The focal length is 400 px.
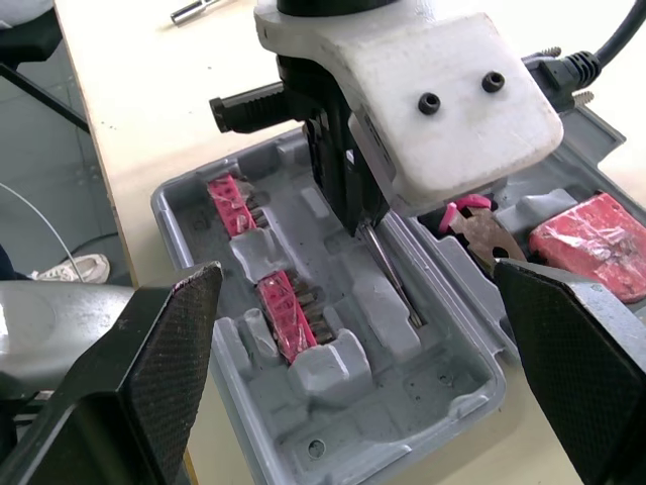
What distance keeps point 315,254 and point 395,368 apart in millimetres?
77

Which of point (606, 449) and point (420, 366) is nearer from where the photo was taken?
point (606, 449)

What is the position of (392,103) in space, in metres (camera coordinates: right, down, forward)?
(0.018, -0.036, 0.101)

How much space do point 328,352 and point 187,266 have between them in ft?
0.301

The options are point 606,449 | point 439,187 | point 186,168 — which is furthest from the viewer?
point 186,168

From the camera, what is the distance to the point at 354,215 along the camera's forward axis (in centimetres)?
20.6

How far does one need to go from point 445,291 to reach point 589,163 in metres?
0.127

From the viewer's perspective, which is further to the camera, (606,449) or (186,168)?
(186,168)

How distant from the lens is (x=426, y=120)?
9.9 centimetres

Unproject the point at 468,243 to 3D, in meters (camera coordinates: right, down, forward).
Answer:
(0.082, -0.002, 0.219)

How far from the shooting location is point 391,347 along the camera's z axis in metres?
0.193

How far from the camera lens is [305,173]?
0.840 ft

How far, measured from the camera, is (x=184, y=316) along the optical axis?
7.7 centimetres

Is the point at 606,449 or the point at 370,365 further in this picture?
the point at 370,365

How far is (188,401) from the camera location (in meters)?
0.077

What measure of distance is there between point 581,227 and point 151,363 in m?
0.228

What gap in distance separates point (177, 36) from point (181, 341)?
1.200 ft

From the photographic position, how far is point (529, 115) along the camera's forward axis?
0.099 meters

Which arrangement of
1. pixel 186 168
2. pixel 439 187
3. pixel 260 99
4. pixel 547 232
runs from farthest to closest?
1. pixel 186 168
2. pixel 547 232
3. pixel 260 99
4. pixel 439 187

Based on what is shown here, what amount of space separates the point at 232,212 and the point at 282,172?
0.149 feet

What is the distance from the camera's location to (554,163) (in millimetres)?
247

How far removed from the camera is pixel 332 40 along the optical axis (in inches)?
4.27

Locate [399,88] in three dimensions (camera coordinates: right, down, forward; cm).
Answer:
(2.0, -4.0, 10.2)
